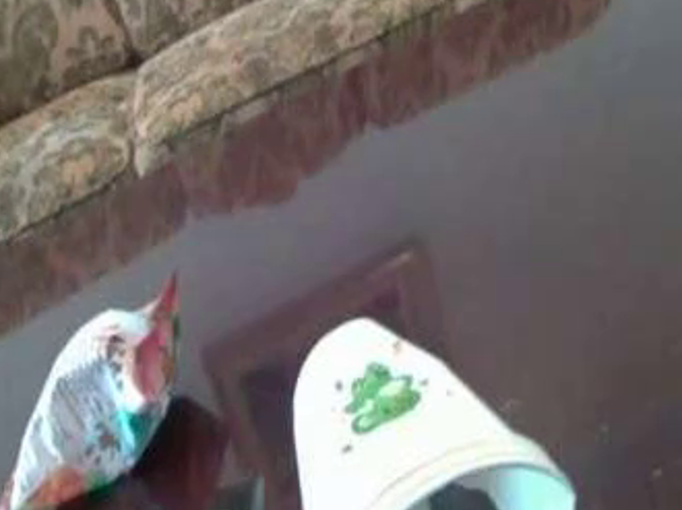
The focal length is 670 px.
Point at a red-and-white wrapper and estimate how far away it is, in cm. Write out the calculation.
Position in the image: (94, 401)
Opposite edges: (45, 386), (153, 433)
Apparent size = sqrt((153 - 45)^2 + (433 - 386)^2) = 118 px
Physical size ≈ 5.6 cm
Depth = focal length * physical size / apparent size = 670 * 5.6 / 118 = 31.8 cm
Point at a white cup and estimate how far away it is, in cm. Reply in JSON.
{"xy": [391, 442], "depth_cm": 20.9}
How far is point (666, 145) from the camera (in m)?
0.411
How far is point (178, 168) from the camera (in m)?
0.710
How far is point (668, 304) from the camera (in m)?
0.311
